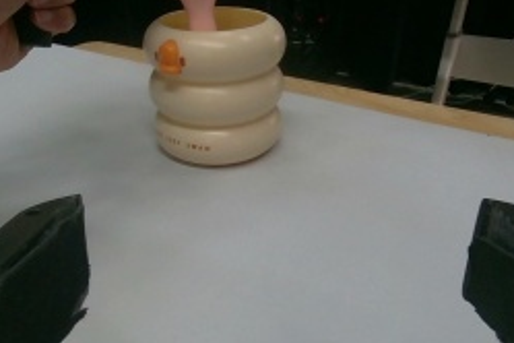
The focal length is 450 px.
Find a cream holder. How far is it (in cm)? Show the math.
Position in the image: (217, 77)
Edges: (149, 85), (281, 85)
Apparent size = 281 - 149 = 132 px
Physical size: about 9.6 cm
Depth = focal length * physical size / apparent size = 450 * 9.6 / 132 = 32.7 cm
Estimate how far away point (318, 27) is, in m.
2.011
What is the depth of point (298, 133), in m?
0.388
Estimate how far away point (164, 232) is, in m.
0.278
